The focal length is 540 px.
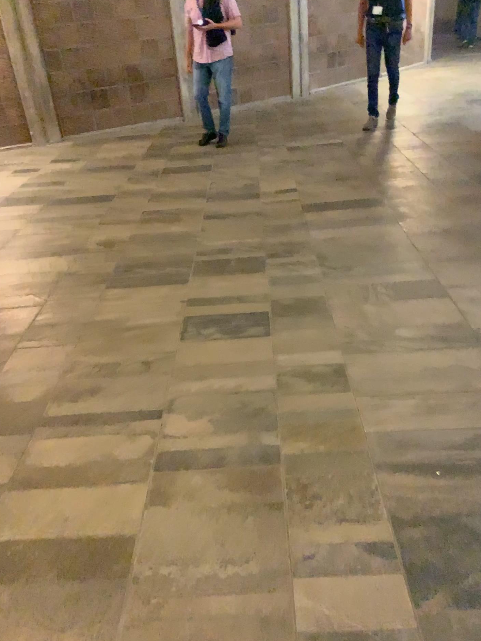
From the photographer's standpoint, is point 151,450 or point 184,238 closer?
point 151,450

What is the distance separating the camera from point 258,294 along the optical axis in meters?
2.97

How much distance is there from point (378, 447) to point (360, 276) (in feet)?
4.43

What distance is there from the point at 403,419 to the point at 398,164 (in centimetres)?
349

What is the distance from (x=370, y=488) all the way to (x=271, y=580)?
0.45 metres

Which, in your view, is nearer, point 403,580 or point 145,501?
point 403,580

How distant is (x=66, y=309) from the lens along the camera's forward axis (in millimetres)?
3004

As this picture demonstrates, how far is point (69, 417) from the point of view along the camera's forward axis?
7.20ft

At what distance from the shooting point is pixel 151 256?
11.7 ft

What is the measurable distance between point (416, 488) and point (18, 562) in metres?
1.24

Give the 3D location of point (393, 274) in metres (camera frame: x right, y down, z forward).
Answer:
(0.86, -0.26, 3.05)

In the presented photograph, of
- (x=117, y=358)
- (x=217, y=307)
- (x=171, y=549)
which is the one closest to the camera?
(x=171, y=549)

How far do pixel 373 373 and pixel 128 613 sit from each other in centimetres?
131

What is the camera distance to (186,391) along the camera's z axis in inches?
89.8

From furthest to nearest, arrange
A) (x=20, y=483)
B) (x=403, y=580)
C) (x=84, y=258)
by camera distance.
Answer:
(x=84, y=258) → (x=20, y=483) → (x=403, y=580)

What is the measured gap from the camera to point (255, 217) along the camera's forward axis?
402 centimetres

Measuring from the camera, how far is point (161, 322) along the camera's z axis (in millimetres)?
2794

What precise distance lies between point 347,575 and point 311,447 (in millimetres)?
503

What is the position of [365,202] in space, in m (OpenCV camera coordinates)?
(0.95, -0.89, 4.12)

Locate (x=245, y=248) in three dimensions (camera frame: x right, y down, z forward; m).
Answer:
(0.03, -0.47, 3.54)

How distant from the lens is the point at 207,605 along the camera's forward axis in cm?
145

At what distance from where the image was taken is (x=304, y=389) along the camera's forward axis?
7.32ft

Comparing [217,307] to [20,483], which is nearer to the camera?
[20,483]
